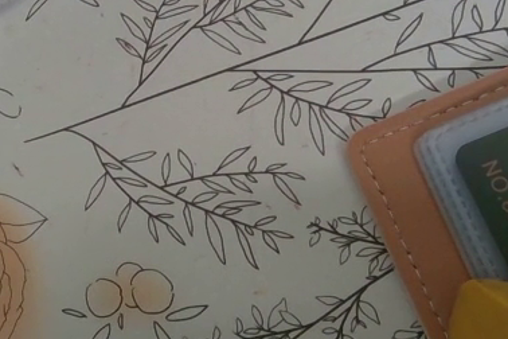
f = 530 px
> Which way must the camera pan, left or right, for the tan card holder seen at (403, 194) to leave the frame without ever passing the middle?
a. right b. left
b
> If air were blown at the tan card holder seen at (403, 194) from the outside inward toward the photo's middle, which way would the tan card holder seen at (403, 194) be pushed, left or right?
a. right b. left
b
